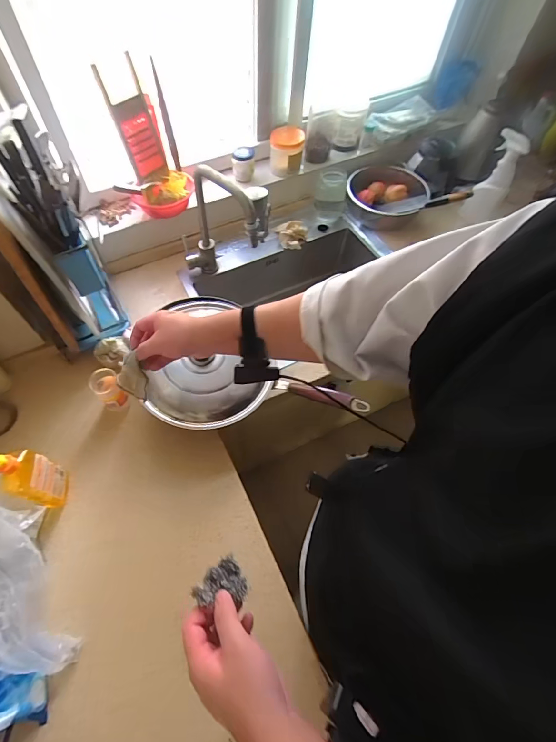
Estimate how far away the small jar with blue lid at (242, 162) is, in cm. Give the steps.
Endpoints: (242, 146), (242, 183)
Actual size ≈ 11.5 cm
Size in the image = 183 - 146 = 37 px
Focal length ≈ 350 px
Distance from the camera = focal length × actual size / size in the image = 350 × 11.5 / 37 = 108.8 cm
